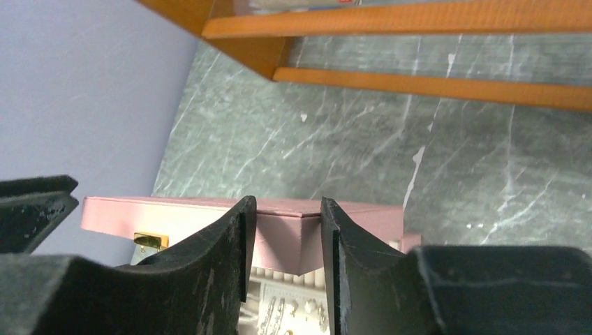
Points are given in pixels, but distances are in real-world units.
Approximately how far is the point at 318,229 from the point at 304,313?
0.22 metres

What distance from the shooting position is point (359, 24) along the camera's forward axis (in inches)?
9.62

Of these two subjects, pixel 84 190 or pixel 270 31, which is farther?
pixel 84 190

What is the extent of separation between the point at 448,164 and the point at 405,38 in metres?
0.17

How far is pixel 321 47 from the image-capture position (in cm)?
45.7

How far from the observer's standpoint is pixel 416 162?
0.36m

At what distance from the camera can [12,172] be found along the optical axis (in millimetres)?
470

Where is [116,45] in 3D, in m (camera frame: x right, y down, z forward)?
(-0.330, -0.216, 0.534)

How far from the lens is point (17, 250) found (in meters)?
0.18

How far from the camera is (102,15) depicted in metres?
0.51

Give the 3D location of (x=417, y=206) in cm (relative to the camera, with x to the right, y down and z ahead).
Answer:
(13.4, 4.7, 34.9)

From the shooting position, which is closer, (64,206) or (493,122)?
(64,206)

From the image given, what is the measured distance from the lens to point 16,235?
0.18 m

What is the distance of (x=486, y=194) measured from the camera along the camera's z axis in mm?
314

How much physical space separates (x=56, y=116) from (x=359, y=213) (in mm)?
545

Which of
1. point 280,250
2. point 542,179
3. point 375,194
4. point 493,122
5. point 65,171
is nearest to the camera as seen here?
point 280,250

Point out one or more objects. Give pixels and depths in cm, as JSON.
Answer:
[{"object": "gold clasp", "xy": [150, 241], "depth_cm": 19.7}]

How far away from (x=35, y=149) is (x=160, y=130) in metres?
0.21
